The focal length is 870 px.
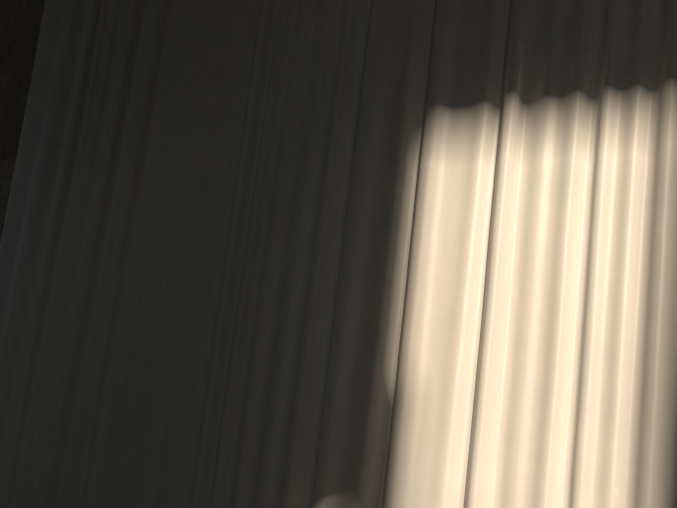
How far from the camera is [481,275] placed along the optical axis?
19.9 ft

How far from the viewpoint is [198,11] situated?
26.0 ft

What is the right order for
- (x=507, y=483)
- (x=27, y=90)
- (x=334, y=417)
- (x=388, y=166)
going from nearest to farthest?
(x=507, y=483)
(x=334, y=417)
(x=388, y=166)
(x=27, y=90)

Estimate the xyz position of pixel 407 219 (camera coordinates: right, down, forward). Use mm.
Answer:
(502, -241, 6472)

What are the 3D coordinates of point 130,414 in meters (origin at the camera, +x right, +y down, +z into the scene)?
(-1.70, 1.30, 6.91)

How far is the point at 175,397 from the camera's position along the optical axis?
22.2ft

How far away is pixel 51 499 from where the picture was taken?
6.99m

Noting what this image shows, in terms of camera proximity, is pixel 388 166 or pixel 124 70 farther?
pixel 124 70

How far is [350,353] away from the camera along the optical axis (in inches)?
246

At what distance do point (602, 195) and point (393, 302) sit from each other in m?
1.56

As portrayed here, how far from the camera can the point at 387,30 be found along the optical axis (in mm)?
6991

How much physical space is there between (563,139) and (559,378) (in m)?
1.65

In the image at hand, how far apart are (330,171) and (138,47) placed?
2.57 m

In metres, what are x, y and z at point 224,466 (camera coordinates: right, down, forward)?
(-0.86, 1.59, 6.38)

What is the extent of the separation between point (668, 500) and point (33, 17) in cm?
752

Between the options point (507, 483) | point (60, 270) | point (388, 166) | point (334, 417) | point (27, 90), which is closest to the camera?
point (507, 483)

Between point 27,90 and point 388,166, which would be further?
point 27,90

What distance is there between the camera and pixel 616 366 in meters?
5.44

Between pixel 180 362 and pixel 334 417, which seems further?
pixel 180 362

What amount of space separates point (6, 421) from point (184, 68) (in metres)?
3.48

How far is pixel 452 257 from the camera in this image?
20.2 ft

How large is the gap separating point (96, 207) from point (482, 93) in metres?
3.46

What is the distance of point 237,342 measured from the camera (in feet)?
21.8
